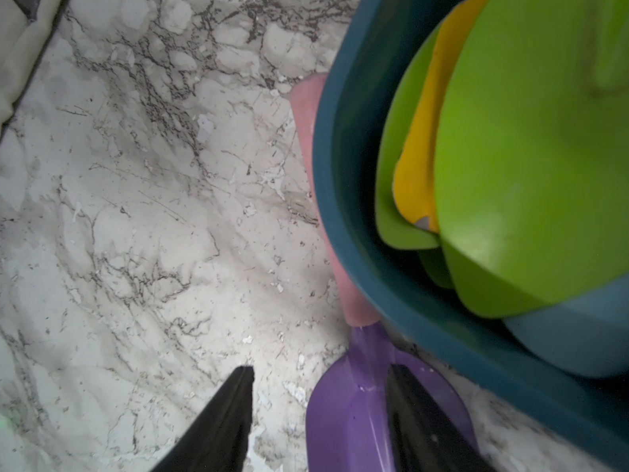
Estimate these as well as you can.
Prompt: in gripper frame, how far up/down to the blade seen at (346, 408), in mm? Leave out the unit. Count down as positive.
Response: 36

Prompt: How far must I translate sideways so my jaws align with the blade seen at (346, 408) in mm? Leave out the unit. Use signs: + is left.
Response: -15

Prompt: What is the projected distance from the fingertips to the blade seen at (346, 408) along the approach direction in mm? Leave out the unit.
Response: 14

